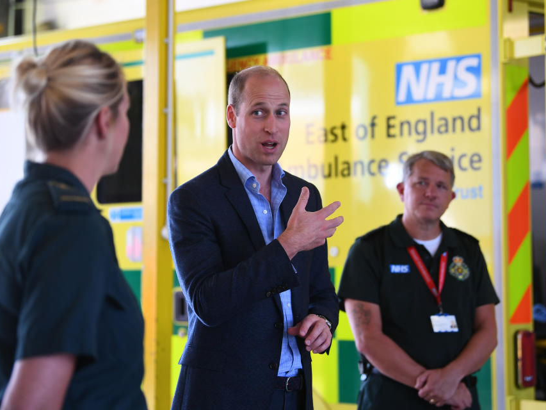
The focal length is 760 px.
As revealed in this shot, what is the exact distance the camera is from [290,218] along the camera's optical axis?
200cm

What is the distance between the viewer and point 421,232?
2.95 m

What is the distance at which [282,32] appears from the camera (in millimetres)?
3480

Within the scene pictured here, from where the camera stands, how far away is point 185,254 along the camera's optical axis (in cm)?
207

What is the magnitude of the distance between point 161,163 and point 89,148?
7.34 feet

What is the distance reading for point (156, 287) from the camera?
3.60m

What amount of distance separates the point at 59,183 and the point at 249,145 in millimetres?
909

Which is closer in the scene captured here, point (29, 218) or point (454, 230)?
point (29, 218)

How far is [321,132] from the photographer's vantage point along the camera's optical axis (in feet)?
11.0

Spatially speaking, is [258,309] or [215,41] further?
[215,41]

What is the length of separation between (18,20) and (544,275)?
3734 mm

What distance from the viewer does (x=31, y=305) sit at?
127cm

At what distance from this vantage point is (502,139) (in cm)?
292

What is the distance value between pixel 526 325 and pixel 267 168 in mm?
1376

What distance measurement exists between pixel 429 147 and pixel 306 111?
0.60 metres

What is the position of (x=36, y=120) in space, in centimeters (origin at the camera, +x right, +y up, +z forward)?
(-44, 16, 141)

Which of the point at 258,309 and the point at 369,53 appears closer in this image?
the point at 258,309

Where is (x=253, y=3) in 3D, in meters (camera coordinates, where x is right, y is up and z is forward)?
(-0.09, 0.95, 3.58)

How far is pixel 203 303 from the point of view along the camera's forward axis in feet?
6.52

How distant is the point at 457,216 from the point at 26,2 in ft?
10.4

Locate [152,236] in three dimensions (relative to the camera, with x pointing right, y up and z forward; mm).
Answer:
(-579, -152, 3644)

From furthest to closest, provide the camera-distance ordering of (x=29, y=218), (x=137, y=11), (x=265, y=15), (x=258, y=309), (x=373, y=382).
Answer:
1. (x=137, y=11)
2. (x=265, y=15)
3. (x=373, y=382)
4. (x=258, y=309)
5. (x=29, y=218)

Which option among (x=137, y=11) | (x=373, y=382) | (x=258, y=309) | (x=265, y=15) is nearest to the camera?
(x=258, y=309)
